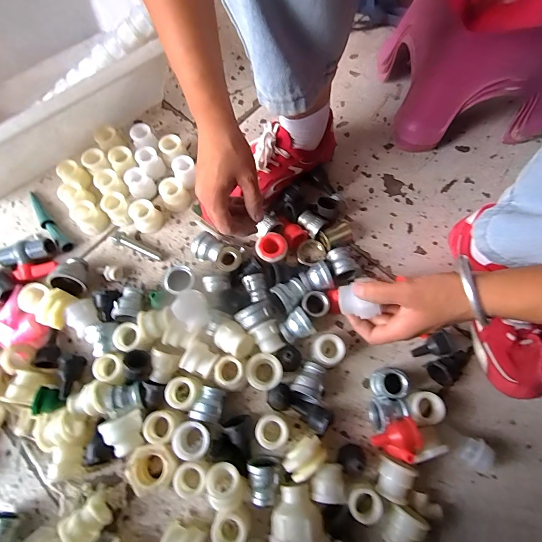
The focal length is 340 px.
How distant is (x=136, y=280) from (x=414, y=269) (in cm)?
40.8

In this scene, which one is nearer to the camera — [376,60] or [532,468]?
[532,468]

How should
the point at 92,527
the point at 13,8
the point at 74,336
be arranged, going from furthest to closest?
the point at 13,8
the point at 74,336
the point at 92,527

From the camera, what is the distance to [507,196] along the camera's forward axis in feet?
1.126

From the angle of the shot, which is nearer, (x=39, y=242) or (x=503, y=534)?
(x=503, y=534)

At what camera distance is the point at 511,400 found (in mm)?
425

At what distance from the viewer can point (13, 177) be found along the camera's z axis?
53.5 centimetres

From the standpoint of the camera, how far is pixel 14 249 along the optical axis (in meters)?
0.491

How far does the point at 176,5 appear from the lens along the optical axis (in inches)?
12.07

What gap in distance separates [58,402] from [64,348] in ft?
0.252

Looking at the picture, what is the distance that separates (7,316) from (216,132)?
394 millimetres

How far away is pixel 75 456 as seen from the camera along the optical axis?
0.400m

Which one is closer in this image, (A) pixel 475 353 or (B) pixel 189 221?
(A) pixel 475 353

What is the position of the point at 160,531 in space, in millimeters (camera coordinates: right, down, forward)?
(-127, 301, 391)

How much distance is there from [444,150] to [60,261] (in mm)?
636

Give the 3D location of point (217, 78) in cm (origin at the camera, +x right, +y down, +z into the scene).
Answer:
(-5.3, -19.1, 33.4)

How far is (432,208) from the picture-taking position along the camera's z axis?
0.527 metres

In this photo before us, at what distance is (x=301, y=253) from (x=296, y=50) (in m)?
0.269

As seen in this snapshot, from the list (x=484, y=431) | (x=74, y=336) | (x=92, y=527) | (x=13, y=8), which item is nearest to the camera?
(x=92, y=527)

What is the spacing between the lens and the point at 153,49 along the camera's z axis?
490 millimetres

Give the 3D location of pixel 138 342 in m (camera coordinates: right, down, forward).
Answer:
(-0.171, 0.092, 0.437)

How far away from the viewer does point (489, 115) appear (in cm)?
57.9
